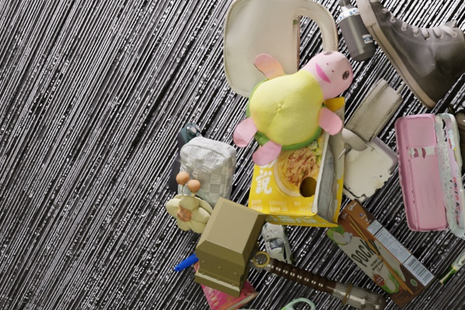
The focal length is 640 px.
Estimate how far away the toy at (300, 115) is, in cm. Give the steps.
Edges: (236, 127), (342, 126)
Real span across the view ≈ 17.8 cm
Span in the image = sqrt((342 - 236)^2 + (127 - 126)^2) = 106 px
Depth = focal length * real span / span in the image = 640 * 17.8 / 106 = 107.5 cm
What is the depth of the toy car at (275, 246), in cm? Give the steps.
Edges: (271, 223), (281, 261)
Real span across the view ≈ 7.4 cm
Span in the image = sqrt((281 - 271)^2 + (261 - 223)^2) = 39 px
Depth = focal length * real span / span in the image = 640 * 7.4 / 39 = 121.4 cm
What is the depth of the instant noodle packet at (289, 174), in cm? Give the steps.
Edges: (250, 180), (343, 179)
Real span across the view ≈ 16.1 cm
Span in the image = sqrt((343 - 250)^2 + (180 - 179)^2) = 93 px
Depth = focal length * real span / span in the image = 640 * 16.1 / 93 = 110.8 cm
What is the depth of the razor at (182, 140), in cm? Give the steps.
Edges: (195, 124), (168, 188)
Real span across the view ≈ 13.5 cm
Span in the image = sqrt((195 - 168)^2 + (188 - 124)^2) = 69 px
Depth = focal length * real span / span in the image = 640 * 13.5 / 69 = 125.2 cm
